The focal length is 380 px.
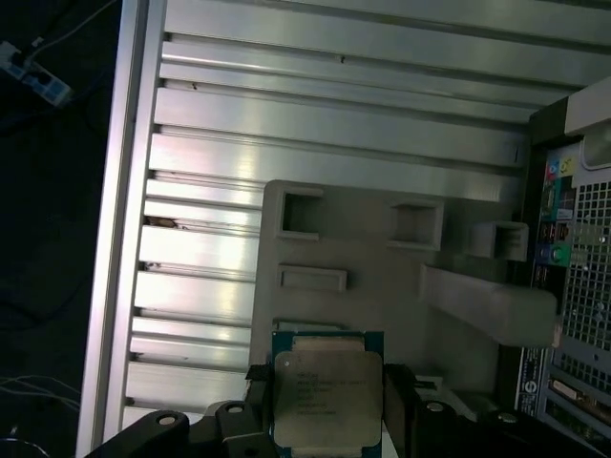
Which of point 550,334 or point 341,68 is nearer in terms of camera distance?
point 550,334

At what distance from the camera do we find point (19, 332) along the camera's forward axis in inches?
43.78

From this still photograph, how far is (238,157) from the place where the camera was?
1.066 feet

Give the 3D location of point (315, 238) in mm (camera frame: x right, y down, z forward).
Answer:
(8, 3, 283)

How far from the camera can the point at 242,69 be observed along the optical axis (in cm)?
32.4

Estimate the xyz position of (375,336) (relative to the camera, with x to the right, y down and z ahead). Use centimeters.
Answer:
(2.9, 4.2, 15.4)

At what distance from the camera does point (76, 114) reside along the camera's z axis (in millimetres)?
1105

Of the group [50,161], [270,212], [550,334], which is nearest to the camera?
[550,334]

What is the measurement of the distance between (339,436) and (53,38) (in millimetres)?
1385

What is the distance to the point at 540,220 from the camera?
0.314 meters

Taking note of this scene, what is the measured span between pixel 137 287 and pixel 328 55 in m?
0.261

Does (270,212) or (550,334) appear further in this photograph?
(270,212)

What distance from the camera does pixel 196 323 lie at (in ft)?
1.073

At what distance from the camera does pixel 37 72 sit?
1075 millimetres

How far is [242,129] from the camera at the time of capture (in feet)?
1.064

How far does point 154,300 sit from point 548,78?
0.398 meters

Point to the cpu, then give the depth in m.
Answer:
[325, 397], 0.143 m

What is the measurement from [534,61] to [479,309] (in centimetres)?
25.0
